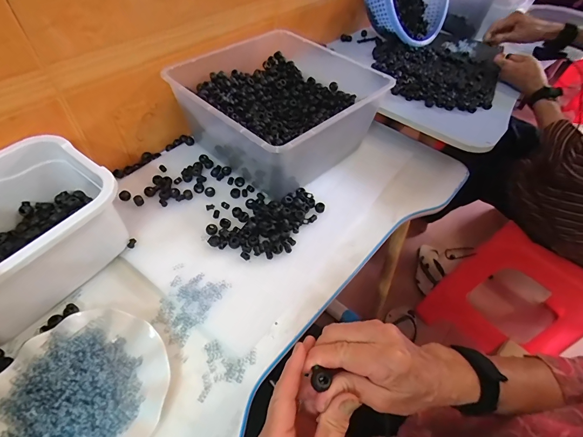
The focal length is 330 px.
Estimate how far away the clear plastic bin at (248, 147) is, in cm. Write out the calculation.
Opposite edges: (165, 68), (337, 163)
Real size ~ 37.4 cm
Apparent size = sqrt((337 - 165)**2 + (163 - 68)**2) = 196 px
Distance from the camera = focal length * real size / apparent size = 330 * 37.4 / 196 = 63.0 cm
